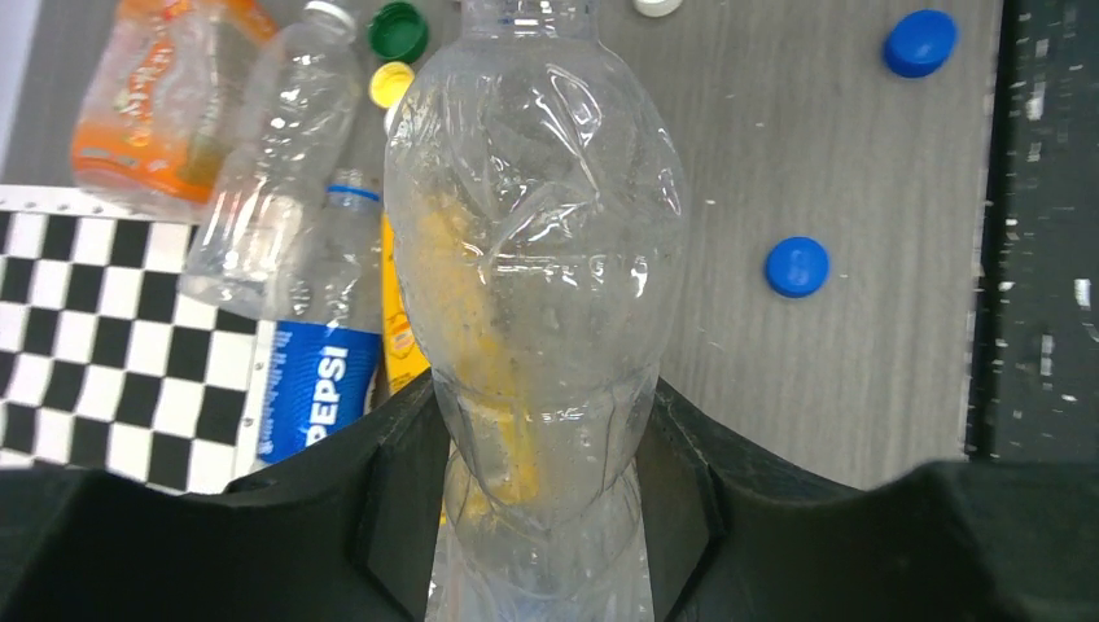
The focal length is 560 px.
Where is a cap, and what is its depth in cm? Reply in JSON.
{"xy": [795, 268], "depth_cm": 27.8}
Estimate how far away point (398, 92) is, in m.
0.354
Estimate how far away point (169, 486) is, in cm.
37.6
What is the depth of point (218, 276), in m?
0.314
